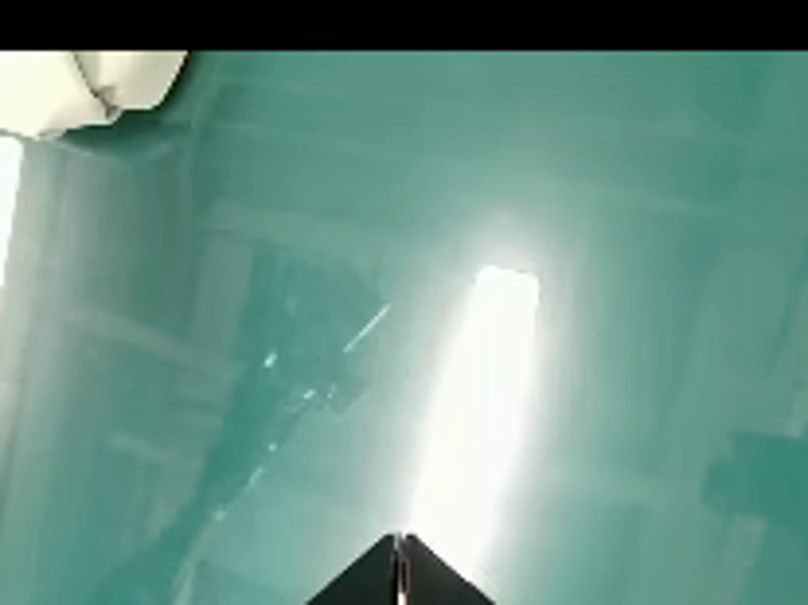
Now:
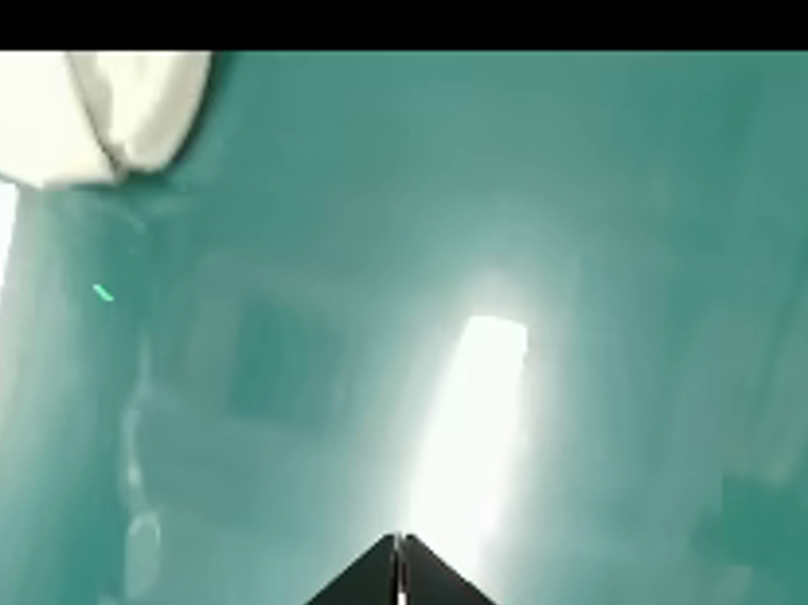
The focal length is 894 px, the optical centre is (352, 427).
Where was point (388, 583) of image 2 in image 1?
on the gripper
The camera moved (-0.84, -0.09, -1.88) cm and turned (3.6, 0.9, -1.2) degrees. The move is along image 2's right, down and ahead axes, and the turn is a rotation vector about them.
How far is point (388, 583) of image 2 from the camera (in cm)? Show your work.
Match in image 1: it moves with the camera, so can't triangulate
Estimated depth: about 14.2 cm
